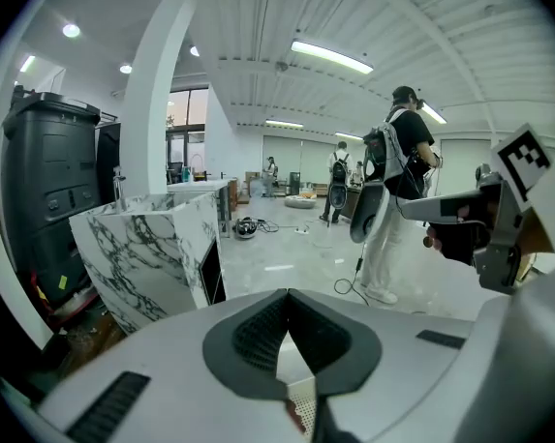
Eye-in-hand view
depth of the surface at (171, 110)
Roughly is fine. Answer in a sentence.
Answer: The surface at (171, 110) is at a depth of 459 centimeters.
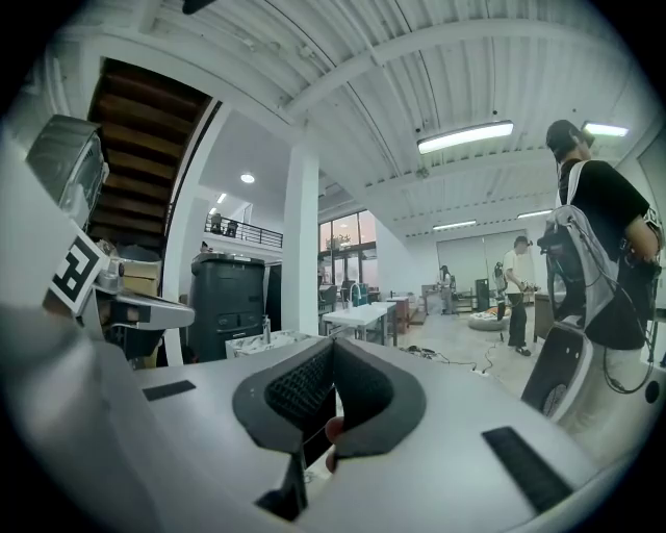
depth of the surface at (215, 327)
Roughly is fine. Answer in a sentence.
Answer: The surface at (215, 327) is at a depth of 89 centimeters.
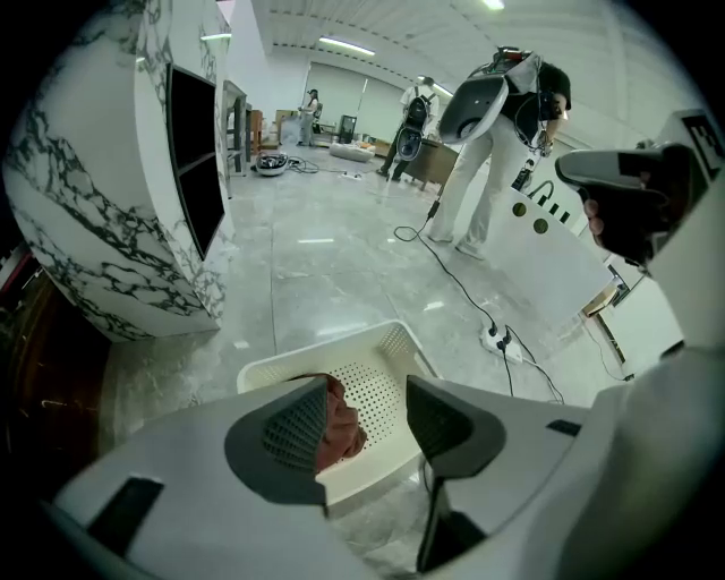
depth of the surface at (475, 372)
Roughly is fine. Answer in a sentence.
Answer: The surface at (475, 372) is at a depth of 52 centimeters.
